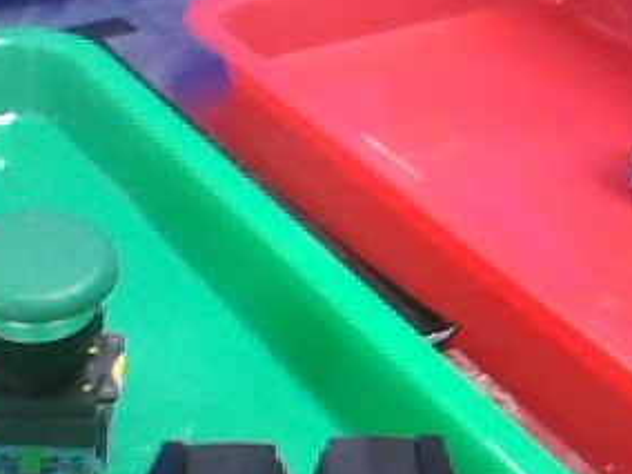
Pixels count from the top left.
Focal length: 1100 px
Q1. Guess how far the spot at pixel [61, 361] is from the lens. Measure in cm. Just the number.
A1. 25.9

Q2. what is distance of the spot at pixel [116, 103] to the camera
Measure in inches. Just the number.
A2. 15.8

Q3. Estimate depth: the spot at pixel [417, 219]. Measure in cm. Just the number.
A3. 36.5

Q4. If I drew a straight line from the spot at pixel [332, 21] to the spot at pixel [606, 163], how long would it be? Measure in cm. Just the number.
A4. 14.7

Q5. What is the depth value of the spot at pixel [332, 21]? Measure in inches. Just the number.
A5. 20.5

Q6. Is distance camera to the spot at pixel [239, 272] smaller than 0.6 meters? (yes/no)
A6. yes

